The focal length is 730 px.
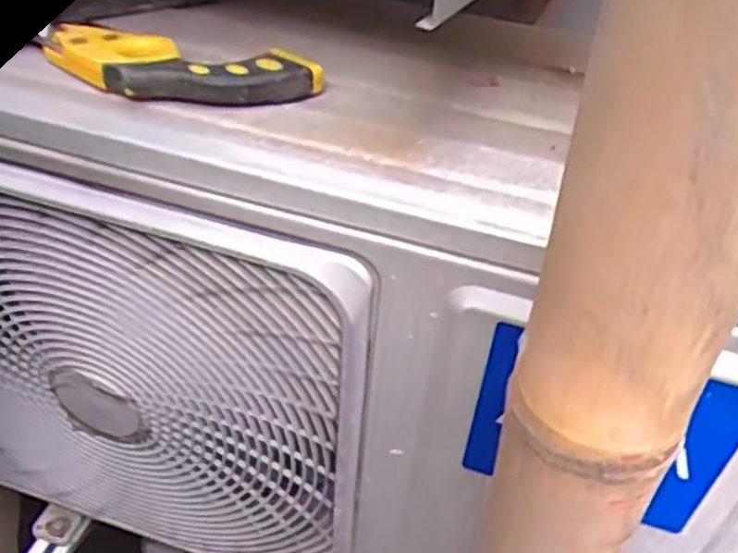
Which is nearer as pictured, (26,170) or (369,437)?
(26,170)

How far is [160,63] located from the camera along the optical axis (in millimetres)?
423

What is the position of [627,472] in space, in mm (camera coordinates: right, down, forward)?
(94, 71, 263)

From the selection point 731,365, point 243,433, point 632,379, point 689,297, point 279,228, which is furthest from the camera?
point 243,433

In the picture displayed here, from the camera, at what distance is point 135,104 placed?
43.7 centimetres

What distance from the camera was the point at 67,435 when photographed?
2.139ft

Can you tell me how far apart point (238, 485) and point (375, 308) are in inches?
10.76

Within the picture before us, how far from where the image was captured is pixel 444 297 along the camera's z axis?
16.21 inches

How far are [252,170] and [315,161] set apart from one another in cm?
3.6

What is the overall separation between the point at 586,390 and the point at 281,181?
0.722ft

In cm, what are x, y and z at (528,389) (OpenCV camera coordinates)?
(5.8, 4.1, 26.5)

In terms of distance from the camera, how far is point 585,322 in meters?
0.23

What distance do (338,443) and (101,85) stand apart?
287 mm

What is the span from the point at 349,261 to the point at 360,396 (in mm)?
111

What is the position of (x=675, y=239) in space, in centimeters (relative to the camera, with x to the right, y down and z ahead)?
(8.4, -1.0, 19.8)

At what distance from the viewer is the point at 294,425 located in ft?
1.78

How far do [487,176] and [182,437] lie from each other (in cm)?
34.5

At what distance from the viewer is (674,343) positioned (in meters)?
0.22

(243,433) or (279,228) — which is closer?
(279,228)

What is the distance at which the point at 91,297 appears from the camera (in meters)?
0.51

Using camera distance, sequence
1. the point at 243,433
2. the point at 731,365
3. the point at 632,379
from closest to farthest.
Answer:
1. the point at 632,379
2. the point at 731,365
3. the point at 243,433

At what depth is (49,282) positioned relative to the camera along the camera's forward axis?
514 mm

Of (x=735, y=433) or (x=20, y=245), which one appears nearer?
(x=735, y=433)
